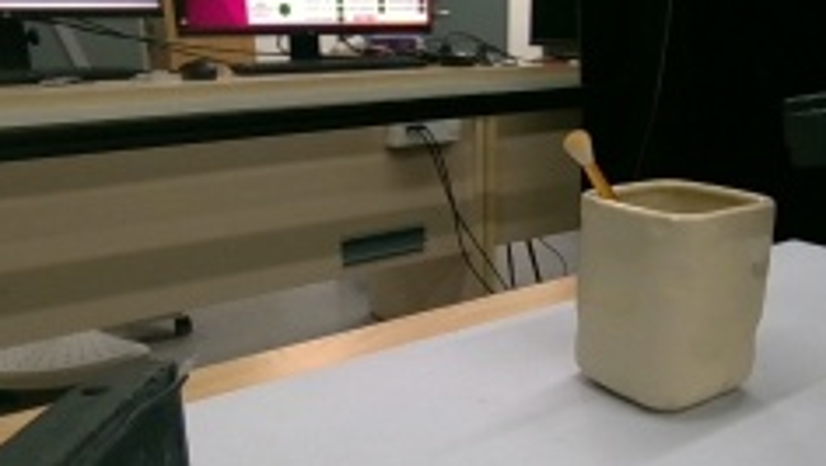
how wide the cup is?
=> 9.4 cm
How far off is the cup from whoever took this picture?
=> 37.0 cm
